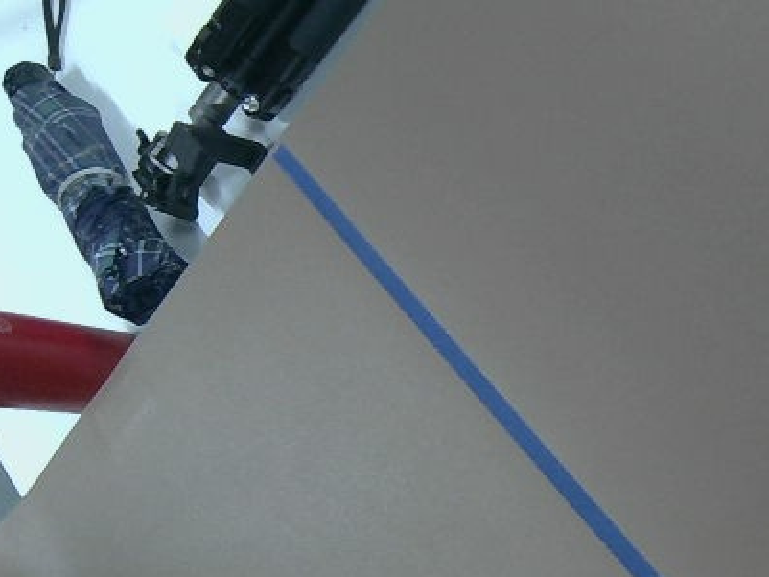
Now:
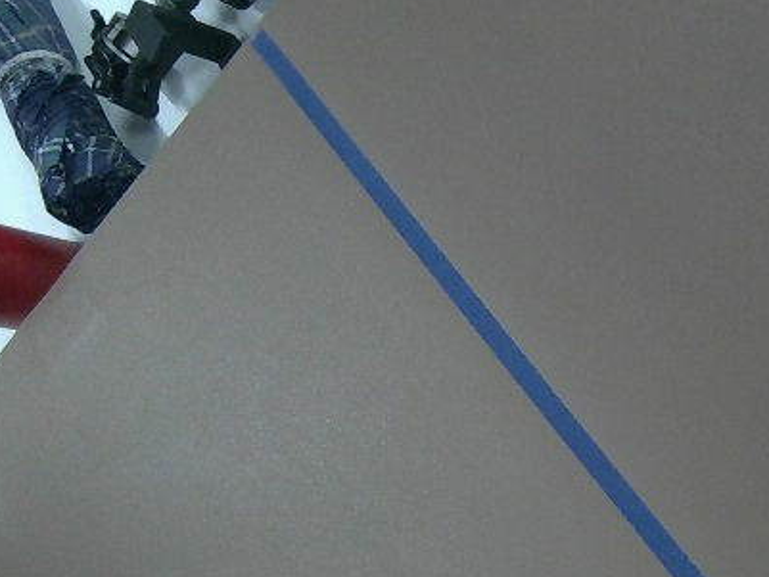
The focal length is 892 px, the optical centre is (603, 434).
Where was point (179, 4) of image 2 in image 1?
[212, 121]
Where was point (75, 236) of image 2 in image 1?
[129, 328]
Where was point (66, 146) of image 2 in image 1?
[119, 250]
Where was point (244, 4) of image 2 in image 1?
[268, 117]
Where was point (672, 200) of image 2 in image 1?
[635, 270]
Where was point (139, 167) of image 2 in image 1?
[183, 264]
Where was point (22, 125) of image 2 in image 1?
[80, 234]
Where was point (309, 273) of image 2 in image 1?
[330, 350]
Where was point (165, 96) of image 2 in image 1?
[204, 200]
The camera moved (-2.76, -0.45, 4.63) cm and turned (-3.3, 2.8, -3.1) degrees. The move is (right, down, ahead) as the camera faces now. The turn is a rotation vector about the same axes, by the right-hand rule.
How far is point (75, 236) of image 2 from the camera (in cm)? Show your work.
Match in image 1: (129, 328)
Lens distortion: small
With the camera's turn undone = (129, 328) rotated by (3.3, -2.8, 3.1) degrees = (75, 244)
Disparity in y = 244 − 236 = 8 px, too small to triangulate
Estimated depth ≈ 57.3 cm
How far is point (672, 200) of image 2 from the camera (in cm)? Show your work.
Match in image 1: (635, 270)
Lens distortion: small
With the camera's turn undone = (635, 270) rotated by (3.3, -2.8, 3.1) degrees = (602, 217)
Disparity in x = 602 − 672 = -70 px
Pixels from centre = 602 − 603 = -1 px
Depth = (focal length × move right − pixels from centre × move ahead) / disparity = (892 × (-2.76) − (-1) × 4.63) / (-70) = (-2461.92 − (-4.63)) / (-70) = -2457.29 / (-70) = 35.1 cm
